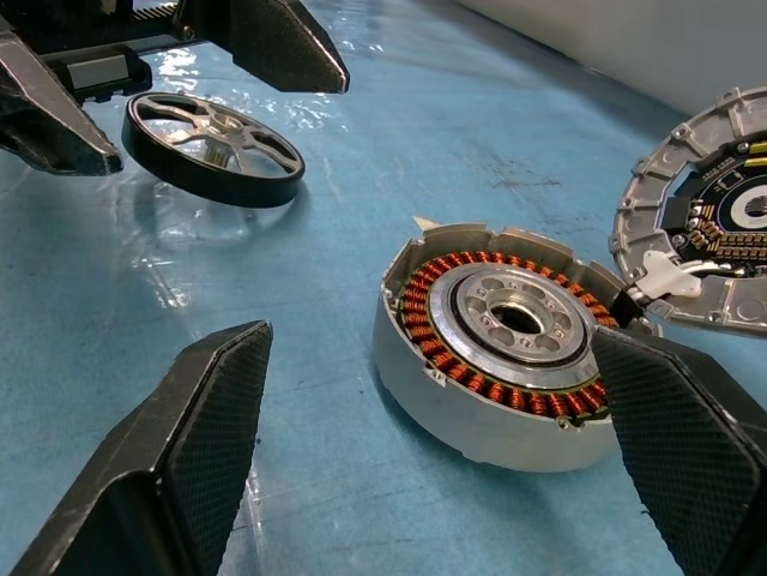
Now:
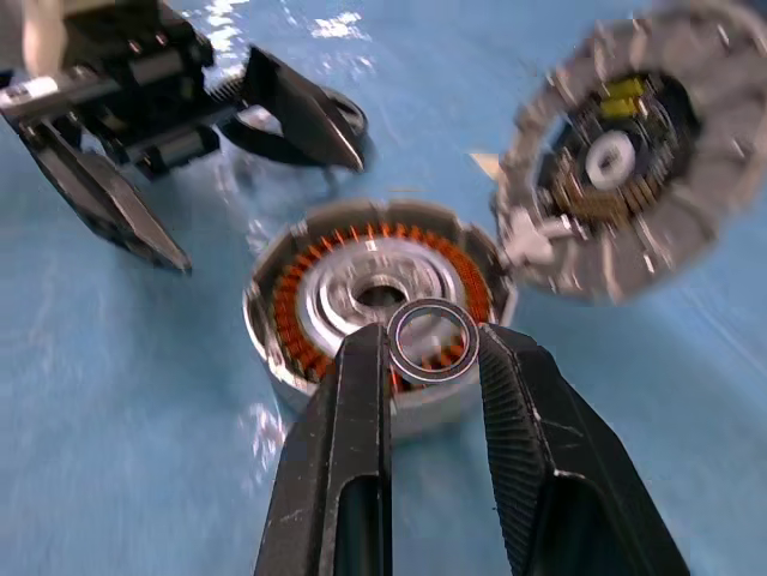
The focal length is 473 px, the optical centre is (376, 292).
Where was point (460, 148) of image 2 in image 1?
[404, 211]
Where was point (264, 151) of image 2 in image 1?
[174, 175]
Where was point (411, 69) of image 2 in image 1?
[362, 130]
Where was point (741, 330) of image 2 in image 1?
hidden
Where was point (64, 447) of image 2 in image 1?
out of view
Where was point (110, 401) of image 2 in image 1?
out of view
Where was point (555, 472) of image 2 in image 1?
on the gripper
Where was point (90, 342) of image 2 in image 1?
out of view
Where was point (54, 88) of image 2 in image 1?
out of view
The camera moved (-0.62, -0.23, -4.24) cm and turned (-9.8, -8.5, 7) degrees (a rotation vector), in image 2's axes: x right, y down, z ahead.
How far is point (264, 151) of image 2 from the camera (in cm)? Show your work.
Match in image 1: (174, 175)
Lens distortion: small
Corrected for the turn = (174, 175) rotated by (9.8, 8.5, -7) degrees = (227, 116)
Parallax in x = 227 - 264 = -37 px
Pixels from centre = 227 - 376 = -149 px
Depth = (focal length * move right - pixels from centre * move ahead) / parallax = (473 * (-0.62) - (-149) * (-4.24)) / (-37) = (-293.26 - 631.76) / (-37) = -925.02 / (-37) = 25.0 cm
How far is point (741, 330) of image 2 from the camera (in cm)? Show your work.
Match in image 1: hidden, so can't triangulate
Depth by eye ≈ 19.1 cm
